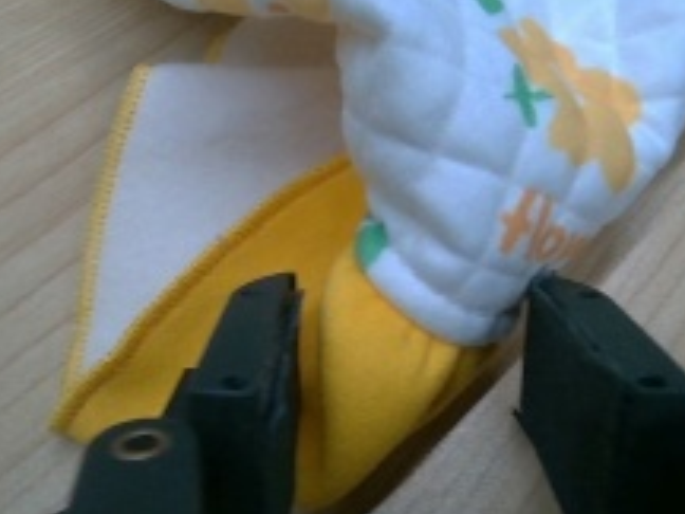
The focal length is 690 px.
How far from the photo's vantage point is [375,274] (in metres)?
0.087

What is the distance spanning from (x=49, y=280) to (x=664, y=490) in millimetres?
104

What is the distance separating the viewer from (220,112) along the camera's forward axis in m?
0.135

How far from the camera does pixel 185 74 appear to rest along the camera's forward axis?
0.450 feet

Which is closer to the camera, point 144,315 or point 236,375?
point 236,375

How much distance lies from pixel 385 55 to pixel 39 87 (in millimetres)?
96

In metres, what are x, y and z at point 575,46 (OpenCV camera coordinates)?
(0.032, -0.029, 0.095)

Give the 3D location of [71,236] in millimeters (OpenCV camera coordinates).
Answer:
(-50, -4, 128)

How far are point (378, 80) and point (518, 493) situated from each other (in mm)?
67

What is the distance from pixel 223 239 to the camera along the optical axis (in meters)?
0.107

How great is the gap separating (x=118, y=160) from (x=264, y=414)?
7.8cm

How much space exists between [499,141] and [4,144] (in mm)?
104

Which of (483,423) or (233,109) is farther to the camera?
(233,109)

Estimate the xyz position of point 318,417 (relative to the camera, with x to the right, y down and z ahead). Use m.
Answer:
(-0.003, 0.021, 0.090)

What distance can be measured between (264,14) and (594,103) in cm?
4.4

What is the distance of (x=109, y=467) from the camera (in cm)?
6.3

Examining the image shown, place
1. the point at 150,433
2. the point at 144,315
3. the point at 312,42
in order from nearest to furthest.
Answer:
the point at 150,433 < the point at 144,315 < the point at 312,42

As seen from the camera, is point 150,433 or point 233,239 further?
point 233,239

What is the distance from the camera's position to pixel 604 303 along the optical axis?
0.085 meters

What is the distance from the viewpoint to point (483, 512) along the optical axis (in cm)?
10.4

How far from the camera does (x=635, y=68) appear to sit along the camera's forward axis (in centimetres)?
9.5

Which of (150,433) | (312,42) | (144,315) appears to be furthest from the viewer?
(312,42)

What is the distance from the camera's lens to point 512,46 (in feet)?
0.281
